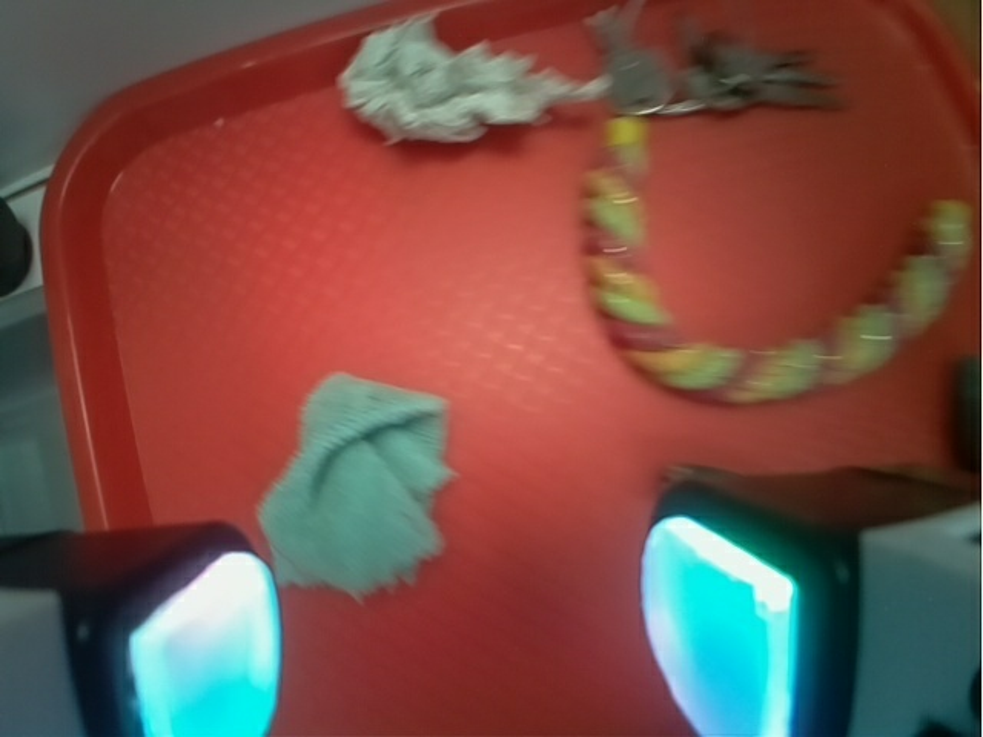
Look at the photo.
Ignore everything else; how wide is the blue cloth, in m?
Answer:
0.050 meters.
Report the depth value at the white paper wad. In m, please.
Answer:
0.162 meters.
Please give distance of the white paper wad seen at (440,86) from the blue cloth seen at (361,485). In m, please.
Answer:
0.130 meters.
